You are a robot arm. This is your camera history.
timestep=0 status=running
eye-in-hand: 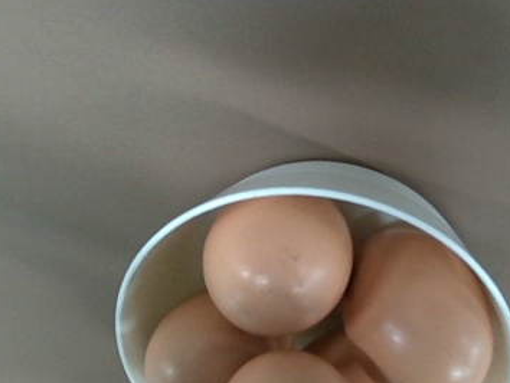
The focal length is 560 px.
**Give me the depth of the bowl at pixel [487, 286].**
Approximately 5.4 in

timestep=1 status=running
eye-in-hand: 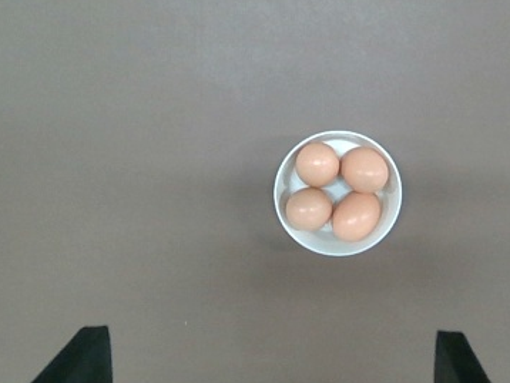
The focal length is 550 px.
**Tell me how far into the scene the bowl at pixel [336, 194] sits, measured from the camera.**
Approximately 21.1 in

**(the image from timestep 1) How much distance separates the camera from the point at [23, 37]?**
Approximately 22.2 in

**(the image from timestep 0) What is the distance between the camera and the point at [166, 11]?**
Approximately 6.7 in

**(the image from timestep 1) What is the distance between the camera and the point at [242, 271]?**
Approximately 23.0 in

